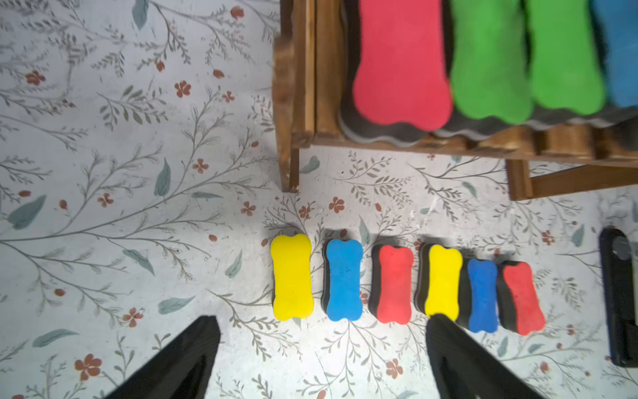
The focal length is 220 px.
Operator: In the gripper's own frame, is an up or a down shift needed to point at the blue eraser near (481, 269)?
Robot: Move the gripper down.
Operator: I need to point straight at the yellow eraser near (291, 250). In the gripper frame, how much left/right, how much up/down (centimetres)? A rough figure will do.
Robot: Go 3 centimetres left and 5 centimetres down.
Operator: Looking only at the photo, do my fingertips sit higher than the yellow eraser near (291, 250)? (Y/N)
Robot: N.
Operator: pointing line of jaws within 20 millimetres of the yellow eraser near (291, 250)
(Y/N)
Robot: N
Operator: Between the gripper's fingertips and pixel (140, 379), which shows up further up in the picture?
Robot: The gripper's fingertips are further up in the picture.
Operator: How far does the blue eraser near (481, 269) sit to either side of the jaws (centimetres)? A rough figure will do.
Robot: 17 centimetres right.
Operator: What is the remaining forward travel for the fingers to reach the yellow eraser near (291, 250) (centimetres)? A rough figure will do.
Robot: Still 10 centimetres.
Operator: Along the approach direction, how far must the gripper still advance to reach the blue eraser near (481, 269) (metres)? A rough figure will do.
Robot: Roughly 0.12 metres.
